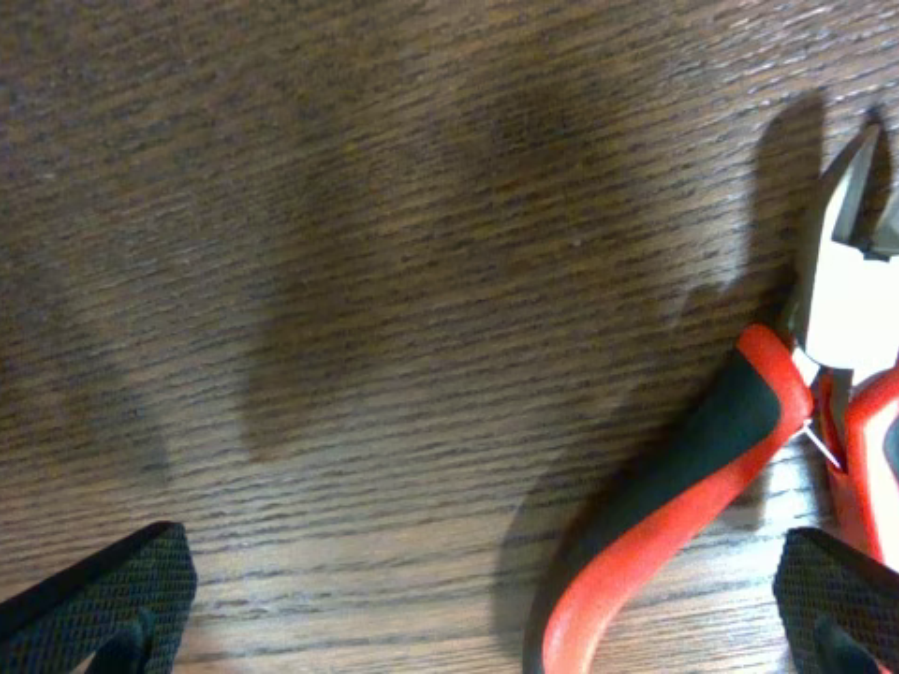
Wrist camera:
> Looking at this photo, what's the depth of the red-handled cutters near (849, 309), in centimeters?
7.9 cm
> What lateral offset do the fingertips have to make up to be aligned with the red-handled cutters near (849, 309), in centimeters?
Right: 4.8 cm
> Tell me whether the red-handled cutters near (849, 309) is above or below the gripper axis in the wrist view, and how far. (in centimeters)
Up: 4.1 cm
